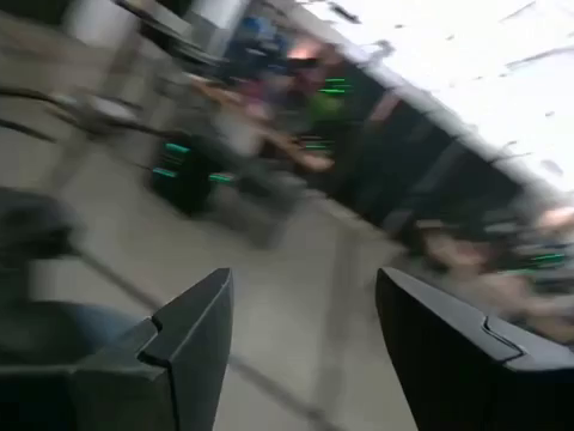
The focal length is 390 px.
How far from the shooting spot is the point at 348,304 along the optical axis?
3208 mm

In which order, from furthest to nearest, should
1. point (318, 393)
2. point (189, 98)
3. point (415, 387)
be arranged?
point (189, 98), point (318, 393), point (415, 387)

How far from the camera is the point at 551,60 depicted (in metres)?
3.214

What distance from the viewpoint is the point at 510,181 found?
3.690m

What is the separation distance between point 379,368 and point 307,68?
2.520 meters

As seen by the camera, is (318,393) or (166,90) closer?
(318,393)

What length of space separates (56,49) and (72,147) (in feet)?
6.114

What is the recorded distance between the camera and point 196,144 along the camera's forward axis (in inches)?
108.47

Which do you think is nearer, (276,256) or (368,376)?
(368,376)

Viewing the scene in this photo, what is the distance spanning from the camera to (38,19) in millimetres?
3794

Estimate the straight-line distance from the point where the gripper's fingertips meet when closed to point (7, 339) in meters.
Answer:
0.235

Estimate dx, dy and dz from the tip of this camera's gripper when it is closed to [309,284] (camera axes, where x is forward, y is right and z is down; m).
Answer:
(2.994, 0.168, 0.531)

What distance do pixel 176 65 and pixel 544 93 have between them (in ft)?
10.181

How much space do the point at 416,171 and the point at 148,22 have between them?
280.0 centimetres

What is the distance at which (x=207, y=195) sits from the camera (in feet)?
9.236

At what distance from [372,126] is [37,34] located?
3.546 m

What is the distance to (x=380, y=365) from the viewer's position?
2714 mm

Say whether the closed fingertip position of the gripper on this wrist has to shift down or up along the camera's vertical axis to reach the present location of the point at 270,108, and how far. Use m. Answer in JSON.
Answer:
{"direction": "up", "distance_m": 0.896}

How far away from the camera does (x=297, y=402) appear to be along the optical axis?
6.418ft

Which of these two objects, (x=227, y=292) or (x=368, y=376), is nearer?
(x=227, y=292)

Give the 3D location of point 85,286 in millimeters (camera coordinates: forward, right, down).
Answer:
(1802, -959, 339)

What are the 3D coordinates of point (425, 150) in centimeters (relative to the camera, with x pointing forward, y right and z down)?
(388.1, 136.9, -64.6)

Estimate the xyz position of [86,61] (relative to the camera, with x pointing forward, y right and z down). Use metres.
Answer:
(3.952, -2.091, -1.603)

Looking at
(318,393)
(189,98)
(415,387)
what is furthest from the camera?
(189,98)

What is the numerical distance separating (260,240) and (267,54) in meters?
1.653

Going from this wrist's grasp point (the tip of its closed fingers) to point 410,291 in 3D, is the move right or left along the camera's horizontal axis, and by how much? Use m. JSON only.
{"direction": "right", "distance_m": 0.021}

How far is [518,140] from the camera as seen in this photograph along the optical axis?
3.425 m
